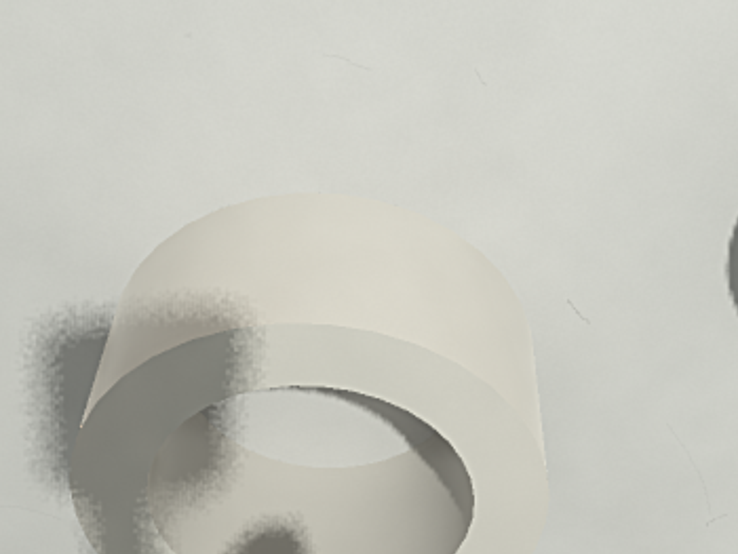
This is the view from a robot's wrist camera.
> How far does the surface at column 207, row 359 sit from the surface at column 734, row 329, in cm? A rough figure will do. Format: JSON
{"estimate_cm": 14}
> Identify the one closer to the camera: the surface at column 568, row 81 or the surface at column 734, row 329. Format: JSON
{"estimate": "surface at column 568, row 81"}
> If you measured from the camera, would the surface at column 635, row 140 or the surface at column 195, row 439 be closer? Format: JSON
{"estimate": "surface at column 635, row 140"}
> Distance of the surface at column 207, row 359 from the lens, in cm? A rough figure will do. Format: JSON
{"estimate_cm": 26}
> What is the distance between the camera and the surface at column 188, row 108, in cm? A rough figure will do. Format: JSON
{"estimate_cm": 27}
